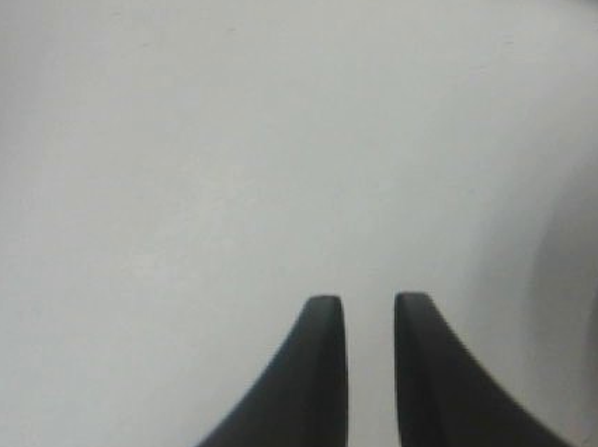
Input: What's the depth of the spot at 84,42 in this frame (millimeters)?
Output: Estimated at 275 mm.
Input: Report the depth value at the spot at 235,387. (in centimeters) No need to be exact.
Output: 27 cm or so.
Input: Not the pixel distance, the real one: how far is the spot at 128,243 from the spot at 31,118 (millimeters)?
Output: Roughly 62 mm in a straight line.
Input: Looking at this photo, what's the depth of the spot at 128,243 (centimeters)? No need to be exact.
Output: Approximately 27 cm.
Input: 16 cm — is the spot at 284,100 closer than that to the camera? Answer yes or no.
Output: No
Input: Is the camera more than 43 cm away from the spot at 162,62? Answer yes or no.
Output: No
